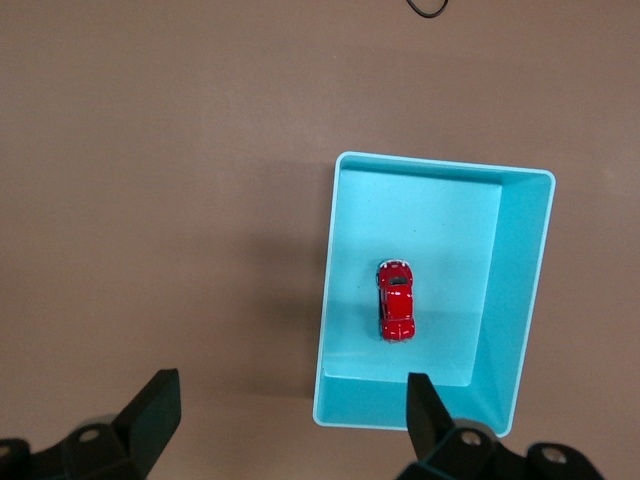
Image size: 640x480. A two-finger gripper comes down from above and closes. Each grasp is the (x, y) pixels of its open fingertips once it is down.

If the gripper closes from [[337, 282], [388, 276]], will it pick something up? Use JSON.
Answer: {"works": false, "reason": "finger_hits_object"}

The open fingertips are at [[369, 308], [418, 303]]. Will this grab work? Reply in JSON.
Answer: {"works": true}

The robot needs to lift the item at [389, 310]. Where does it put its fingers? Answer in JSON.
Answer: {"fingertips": [[371, 299], [415, 297]]}

